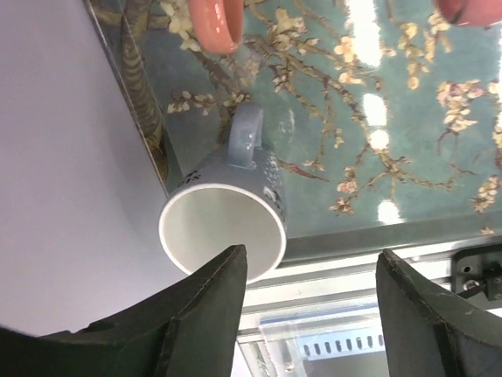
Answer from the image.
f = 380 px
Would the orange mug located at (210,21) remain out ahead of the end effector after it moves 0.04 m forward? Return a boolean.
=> true
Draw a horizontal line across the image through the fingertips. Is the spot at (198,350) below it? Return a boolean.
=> true
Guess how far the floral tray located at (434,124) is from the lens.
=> 0.261 m
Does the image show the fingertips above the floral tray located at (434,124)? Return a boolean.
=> false
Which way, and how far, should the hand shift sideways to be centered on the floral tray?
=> right by 0.087 m
